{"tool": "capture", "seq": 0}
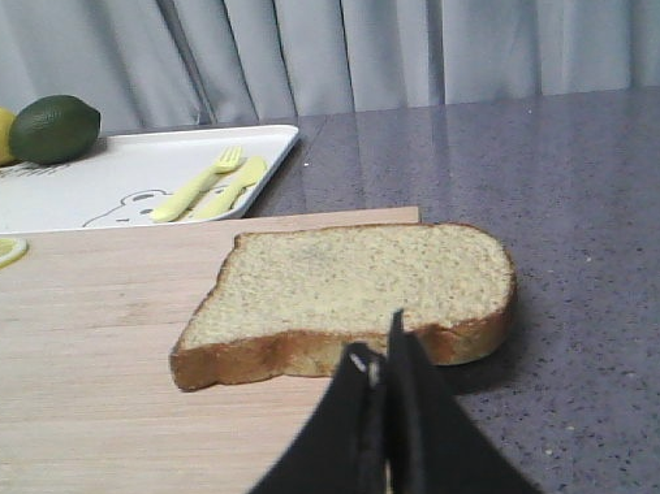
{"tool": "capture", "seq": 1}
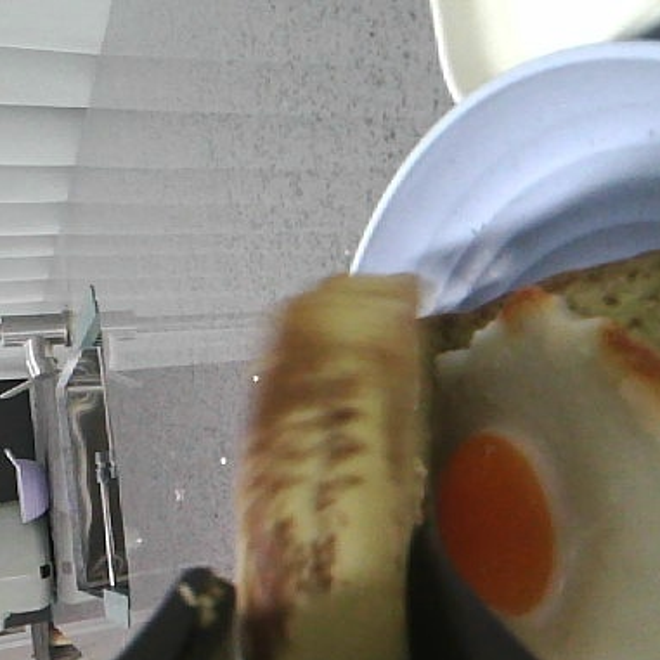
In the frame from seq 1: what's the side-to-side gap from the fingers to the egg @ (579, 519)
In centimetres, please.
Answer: Measured left/right from the fingertips, the egg @ (579, 519) sits 4.7 cm to the right.
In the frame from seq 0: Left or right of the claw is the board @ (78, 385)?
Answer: The board @ (78, 385) lies to the gripper's left.
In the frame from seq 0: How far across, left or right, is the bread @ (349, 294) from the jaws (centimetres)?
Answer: The sideways correction needed to align the end effector with the bread @ (349, 294) is 1.4 cm to the left.
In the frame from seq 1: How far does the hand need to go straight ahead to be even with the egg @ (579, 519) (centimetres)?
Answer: The along-axis distance from the fingertips to the egg @ (579, 519) works out to 3.9 cm.
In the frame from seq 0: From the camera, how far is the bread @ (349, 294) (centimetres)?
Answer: From the lens, the bread @ (349, 294) is about 28.0 cm away.
